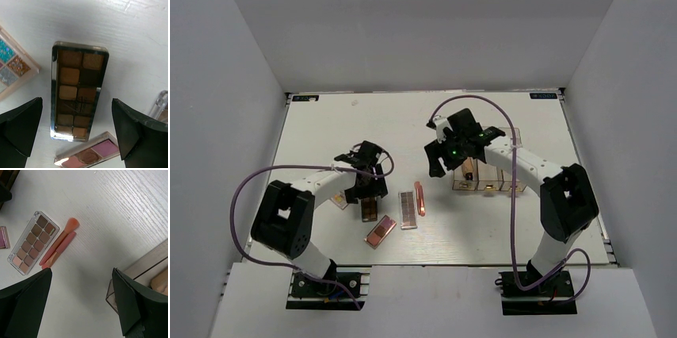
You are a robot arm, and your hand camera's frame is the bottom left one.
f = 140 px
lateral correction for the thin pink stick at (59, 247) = left
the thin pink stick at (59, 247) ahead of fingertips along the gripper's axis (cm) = 8.9
